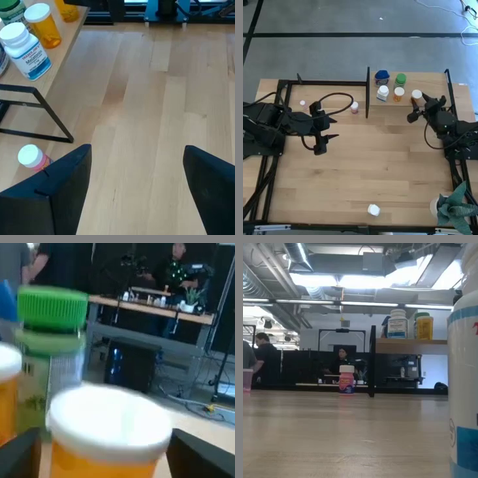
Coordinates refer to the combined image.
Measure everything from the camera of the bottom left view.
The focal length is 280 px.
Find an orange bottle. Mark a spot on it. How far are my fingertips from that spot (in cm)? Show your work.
Where the fingertips would meet: pixel (104, 440), depth ~ 10.9 cm
Orange bottle: pixel (104, 464), depth ~ 8.6 cm
Ahead = object depth - fingertip depth = 8.6 - 10.9 = -2.3 cm
Right of the fingertips ~ -0.2 cm
Down from the fingertips ~ 0.4 cm
Straight-line distance = sqrt(ahead**2 + right**2 + down**2) = sqrt((-2.3)**2 + (-0.2)**2 + 0.4**2) = 2.3 cm
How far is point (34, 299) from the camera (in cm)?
15.8
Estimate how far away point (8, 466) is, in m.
0.071
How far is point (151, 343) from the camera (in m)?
2.729
